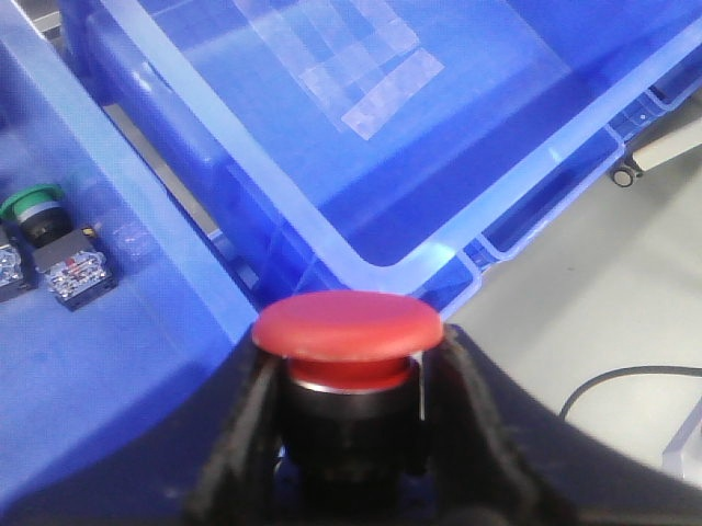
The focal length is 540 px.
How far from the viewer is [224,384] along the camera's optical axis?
3.09 inches

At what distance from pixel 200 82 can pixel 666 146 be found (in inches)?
60.83

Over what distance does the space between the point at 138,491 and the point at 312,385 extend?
0.04 meters

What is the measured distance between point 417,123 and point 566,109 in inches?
6.69

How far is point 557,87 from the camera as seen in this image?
565 millimetres

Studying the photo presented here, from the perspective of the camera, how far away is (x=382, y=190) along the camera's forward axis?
0.46m

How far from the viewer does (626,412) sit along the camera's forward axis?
4.265ft

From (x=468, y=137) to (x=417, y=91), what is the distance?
66 mm

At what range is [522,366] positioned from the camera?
51.49 inches

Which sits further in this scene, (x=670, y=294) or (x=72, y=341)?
(x=670, y=294)

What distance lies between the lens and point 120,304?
364 millimetres

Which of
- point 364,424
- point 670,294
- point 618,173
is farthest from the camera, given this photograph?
point 618,173

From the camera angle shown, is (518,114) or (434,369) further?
(518,114)

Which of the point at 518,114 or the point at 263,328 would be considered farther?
the point at 518,114

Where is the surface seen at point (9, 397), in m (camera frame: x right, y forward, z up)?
(-0.209, 0.330, -0.097)

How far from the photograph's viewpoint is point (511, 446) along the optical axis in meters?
0.06

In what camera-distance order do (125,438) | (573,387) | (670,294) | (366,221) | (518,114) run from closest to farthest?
(125,438)
(366,221)
(518,114)
(573,387)
(670,294)

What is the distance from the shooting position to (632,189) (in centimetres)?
161.7

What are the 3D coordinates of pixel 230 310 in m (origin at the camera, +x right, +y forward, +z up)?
(-0.050, 0.224, -0.030)

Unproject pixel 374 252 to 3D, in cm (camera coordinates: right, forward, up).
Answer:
(1.9, 44.1, -1.1)

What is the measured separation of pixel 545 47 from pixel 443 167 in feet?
0.68

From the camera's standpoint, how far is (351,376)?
8.3 centimetres

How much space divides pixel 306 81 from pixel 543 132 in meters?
0.24
